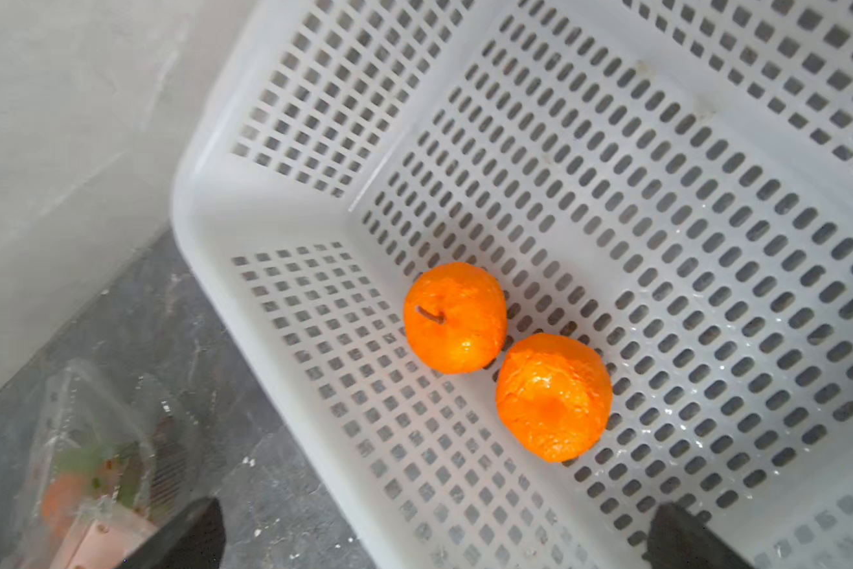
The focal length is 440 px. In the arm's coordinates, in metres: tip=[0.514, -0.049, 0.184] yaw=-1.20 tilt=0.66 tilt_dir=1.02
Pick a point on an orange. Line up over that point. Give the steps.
Orange: pixel (552, 394)
Spot straight below the gripper: (554, 401)
Offset right in the image ≈ 0.000 m
Offset up in the image ≈ 0.002 m
Image right, in the arm's axes = (cos(yaw), sin(yaw)) = (cos(-1.20), sin(-1.20)) = (0.362, -0.932)
Image up, in the arm's axes = (-sin(yaw), cos(yaw)) = (0.932, 0.362)
Move = offset right * image right + offset up * image up = 0.000 * (0.362, -0.932) + 0.002 * (0.932, 0.362) = (0.002, 0.001) m
Target = tip + move = (0.514, -0.049) + (0.002, 0.001) = (0.516, -0.048) m
Length of the move = sqrt(0.002^2 + 0.001^2) = 0.002 m
Lined up to begin with (within 0.02 m)? 0.002 < 0.02, so yes
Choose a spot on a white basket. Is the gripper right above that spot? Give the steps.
White basket: pixel (725, 108)
Spot straight below the gripper: (554, 401)
Offset right in the image ≈ 0.077 m
Offset up in the image ≈ 0.133 m
Image right, in the arm's axes = (cos(yaw), sin(yaw)) = (cos(-1.20), sin(-1.20)) = (0.362, -0.932)
Image up, in the arm's axes = (-sin(yaw), cos(yaw)) = (0.932, 0.362)
Move = offset right * image right + offset up * image up = 0.077 * (0.362, -0.932) + 0.133 * (0.932, 0.362) = (0.152, -0.024) m
Target = tip + move = (0.514, -0.049) + (0.152, -0.024) = (0.666, -0.073) m
Length of the move = sqrt(0.152^2 + (-0.024)^2) = 0.154 m
Lined up (within 0.02 m)? 0.154 >= 0.02, so no
